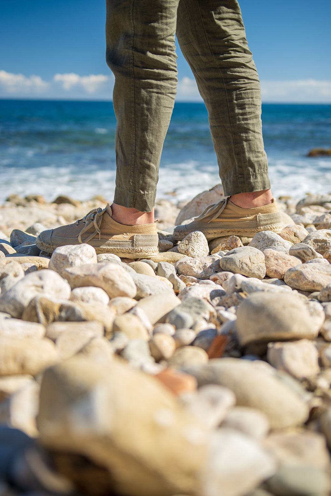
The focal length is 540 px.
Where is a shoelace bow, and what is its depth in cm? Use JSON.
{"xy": [89, 221], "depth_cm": 131.0}
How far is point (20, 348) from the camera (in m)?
0.779
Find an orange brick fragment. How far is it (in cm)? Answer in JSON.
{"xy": [177, 381], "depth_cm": 71.5}
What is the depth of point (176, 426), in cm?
64.5
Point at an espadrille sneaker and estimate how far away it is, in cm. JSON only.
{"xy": [103, 235], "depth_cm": 127.7}
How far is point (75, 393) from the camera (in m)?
0.651
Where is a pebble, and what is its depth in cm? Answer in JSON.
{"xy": [254, 389], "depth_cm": 71.1}
